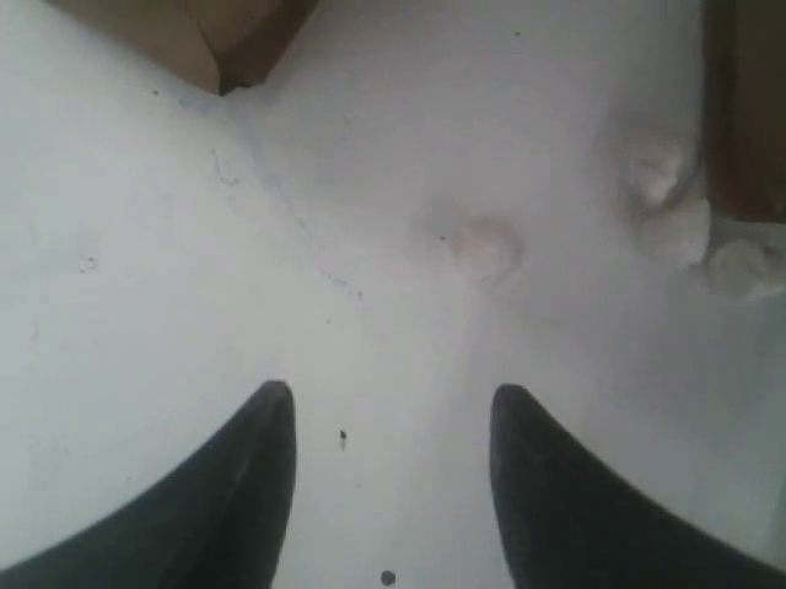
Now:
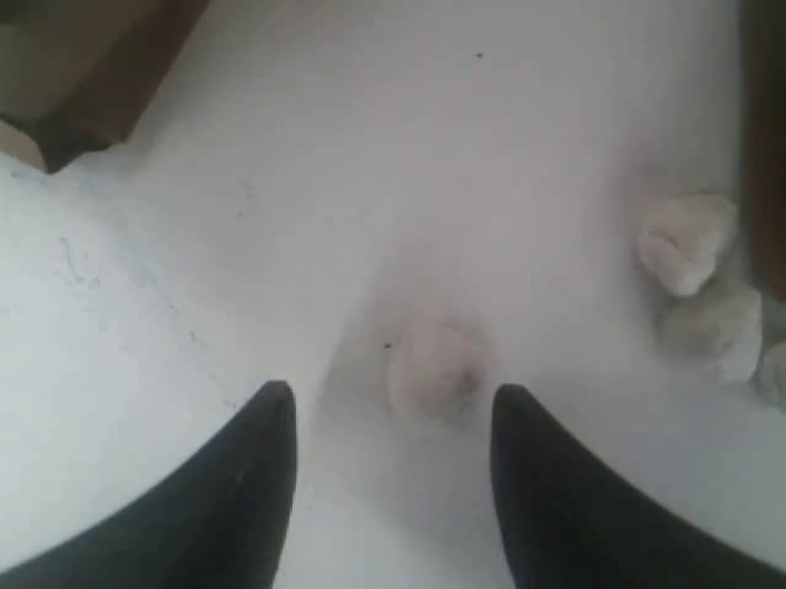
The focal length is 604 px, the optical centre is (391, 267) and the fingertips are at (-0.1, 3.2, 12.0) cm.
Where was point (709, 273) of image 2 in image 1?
[671, 184]
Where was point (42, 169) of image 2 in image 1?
[215, 93]
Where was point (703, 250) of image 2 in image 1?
[668, 170]
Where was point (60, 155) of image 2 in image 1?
[226, 85]
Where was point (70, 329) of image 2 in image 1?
[215, 216]
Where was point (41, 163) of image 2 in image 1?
[216, 88]
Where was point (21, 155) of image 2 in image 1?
[202, 82]
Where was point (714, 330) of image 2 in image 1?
[675, 230]
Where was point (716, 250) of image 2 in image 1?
[677, 169]
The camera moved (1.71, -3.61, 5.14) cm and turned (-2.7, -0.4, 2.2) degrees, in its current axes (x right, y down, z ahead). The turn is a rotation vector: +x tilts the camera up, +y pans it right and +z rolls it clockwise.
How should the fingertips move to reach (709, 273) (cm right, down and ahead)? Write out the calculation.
Same point in image 1: (671, 184)
Lens distortion: small
Without the rotation = (671, 184) rotated by (2.7, 0.4, -2.2) degrees = (674, 144)
Disparity in y = 144 − 273 = -129 px
Pixels from centre = 144 − 267 = -123 px
Depth = (focal length × move down − pixels from centre × move ahead) ÷ disparity = (604 × (-3.61) − (-123) × 5.14) ÷ (-129) = (-2180.44 − (-632.22)) ÷ (-129) = -1548.22 ÷ (-129) = 12.0 cm
Right of the camera = (x − centre x) × depth ÷ focal length = (709 − 391) × 12.0 ÷ 604 = 6.3 cm
Down from the camera = (y − centre y) × depth ÷ focal length = (273 − 267) × 12.0 ÷ 604 = 0.1 cm
From the fingertips = (right, down, depth) − fingertips = (6.3, 0.1, 12.0) − (-0.1, 3.2, 12.0) = (6.4, -3.1, 0.0) cm
Would closing now pinch that exact spot? no
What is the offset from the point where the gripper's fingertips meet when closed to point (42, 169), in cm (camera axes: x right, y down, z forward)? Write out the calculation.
Same point in image 1: (215, 93)
Lens distortion: small
Without the rotation = (215, 93) rotated by (2.7, 0.4, -2.2) degrees = (210, 69)
Disparity in x = 210 − 42 = 168 px
Pixels from centre = 210 − 391 = -181 px
Depth = (focal length × move right − pixels from centre × move ahead) ÷ disparity = (604 × 1.71 − (-181) × 5.14) ÷ 168 = (1032.84 − (-930.34)) ÷ 168 = 1963.18 ÷ 168 = 11.7 cm
Right of the camera = (x − centre x) × depth ÷ focal length = (42 − 391) × 11.7 ÷ 604 = -6.8 cm
Down from the camera = (y − centre y) × depth ÷ focal length = (169 − 267) × 11.7 ÷ 604 = -1.9 cm
From the fingertips = (right, down, depth) − fingertips = (-6.8, -1.9, 11.7) − (-0.1, 3.2, 12.0) = (-6.7, -5.1, -0.3) cm
Would closing now pinch that exact spot? no
